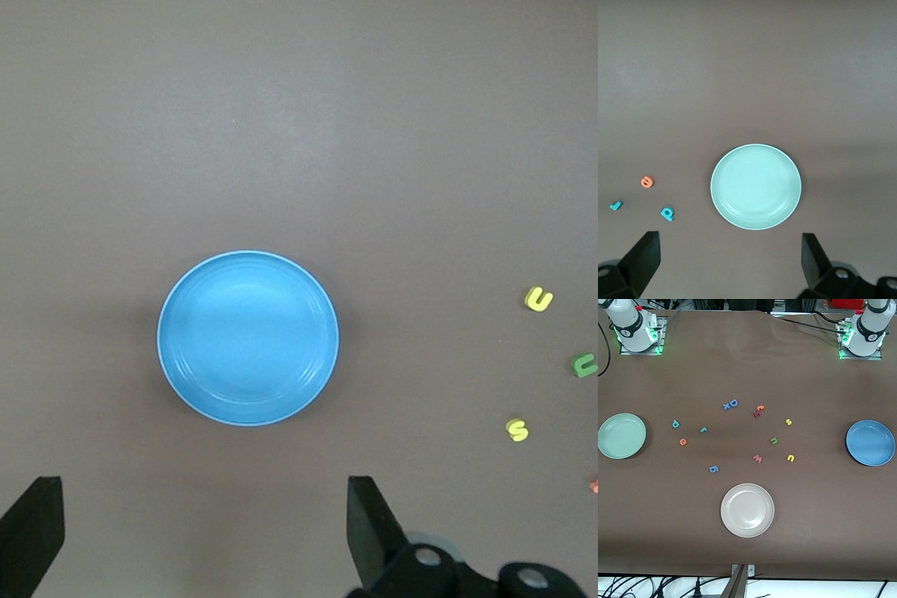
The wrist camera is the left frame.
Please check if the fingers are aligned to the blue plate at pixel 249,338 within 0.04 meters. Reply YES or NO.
YES
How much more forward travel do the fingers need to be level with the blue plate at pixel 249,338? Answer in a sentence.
The along-axis distance from the fingertips to the blue plate at pixel 249,338 works out to 15.0 inches.
